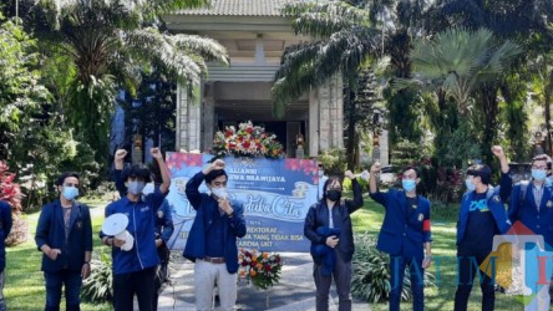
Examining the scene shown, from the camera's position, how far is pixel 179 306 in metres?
7.35

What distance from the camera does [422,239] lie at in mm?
5826

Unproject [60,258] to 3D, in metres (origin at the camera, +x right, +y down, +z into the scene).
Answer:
(-1.97, 0.94, 5.47)

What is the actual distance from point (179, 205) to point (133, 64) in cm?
1538

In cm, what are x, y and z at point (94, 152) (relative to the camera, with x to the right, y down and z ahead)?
(-604, -11, 1969)

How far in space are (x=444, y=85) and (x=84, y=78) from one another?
459 inches

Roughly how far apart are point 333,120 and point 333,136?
0.66 m

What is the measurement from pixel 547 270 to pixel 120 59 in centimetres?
1740

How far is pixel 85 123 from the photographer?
19.8m

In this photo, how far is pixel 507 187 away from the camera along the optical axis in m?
5.78

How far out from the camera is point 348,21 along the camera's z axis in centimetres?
1941

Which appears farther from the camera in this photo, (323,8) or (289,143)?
(289,143)

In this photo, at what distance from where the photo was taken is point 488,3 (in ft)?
60.1

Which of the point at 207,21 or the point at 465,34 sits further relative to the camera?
the point at 207,21

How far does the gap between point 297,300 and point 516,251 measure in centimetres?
279

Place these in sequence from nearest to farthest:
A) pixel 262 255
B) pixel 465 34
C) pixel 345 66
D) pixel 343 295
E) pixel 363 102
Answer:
pixel 343 295
pixel 262 255
pixel 465 34
pixel 345 66
pixel 363 102

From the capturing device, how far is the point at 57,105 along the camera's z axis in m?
25.9

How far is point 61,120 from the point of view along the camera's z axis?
20.4 m

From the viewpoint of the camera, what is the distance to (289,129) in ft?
124

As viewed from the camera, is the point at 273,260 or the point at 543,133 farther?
the point at 543,133

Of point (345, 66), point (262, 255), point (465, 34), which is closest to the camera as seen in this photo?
point (262, 255)

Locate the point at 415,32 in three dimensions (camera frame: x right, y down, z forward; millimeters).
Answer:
(4389, -3874, 18306)

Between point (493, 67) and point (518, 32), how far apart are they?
4.40 meters
